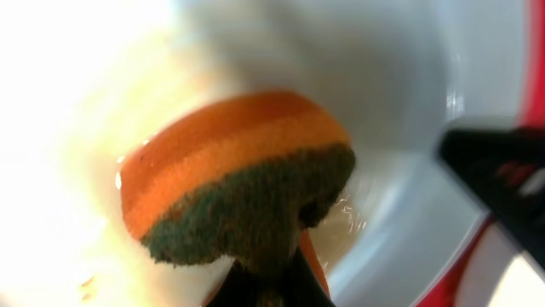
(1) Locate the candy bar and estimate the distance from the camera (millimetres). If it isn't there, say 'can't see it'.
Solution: can't see it
